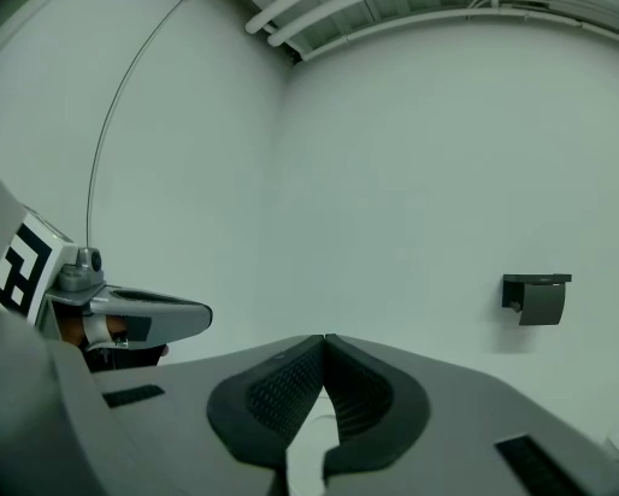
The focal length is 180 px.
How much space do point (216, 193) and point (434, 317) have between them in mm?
1006

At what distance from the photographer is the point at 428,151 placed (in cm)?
53.4

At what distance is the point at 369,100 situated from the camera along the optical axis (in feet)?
2.327

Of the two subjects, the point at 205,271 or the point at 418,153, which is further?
the point at 205,271

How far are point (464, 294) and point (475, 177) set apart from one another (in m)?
0.385

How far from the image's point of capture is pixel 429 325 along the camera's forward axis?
47.4cm

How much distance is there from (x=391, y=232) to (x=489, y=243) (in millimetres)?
320

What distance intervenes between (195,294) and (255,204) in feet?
1.811

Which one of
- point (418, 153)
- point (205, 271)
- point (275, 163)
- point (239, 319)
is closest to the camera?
point (418, 153)

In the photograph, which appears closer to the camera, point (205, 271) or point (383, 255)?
point (383, 255)

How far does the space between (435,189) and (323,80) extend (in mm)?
1050

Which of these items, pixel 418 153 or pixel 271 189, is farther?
pixel 271 189

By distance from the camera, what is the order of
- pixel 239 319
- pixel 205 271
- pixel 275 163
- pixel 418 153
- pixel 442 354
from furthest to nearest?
pixel 275 163
pixel 239 319
pixel 205 271
pixel 418 153
pixel 442 354

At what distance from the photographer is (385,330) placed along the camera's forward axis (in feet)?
1.815

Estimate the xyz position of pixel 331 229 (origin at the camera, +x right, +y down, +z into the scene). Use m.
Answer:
(0.091, -0.077, 0.736)

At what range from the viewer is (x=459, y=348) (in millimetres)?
405

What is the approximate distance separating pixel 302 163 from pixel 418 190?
0.592 m

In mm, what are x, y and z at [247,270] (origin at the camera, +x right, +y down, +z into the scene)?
(-326, 117, 938)

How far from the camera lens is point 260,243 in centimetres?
99.4

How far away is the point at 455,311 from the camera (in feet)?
1.421

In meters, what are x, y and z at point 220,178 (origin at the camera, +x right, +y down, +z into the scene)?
(-0.432, -0.331, 0.814)

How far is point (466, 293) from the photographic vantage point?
0.422 m

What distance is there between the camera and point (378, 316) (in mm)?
576
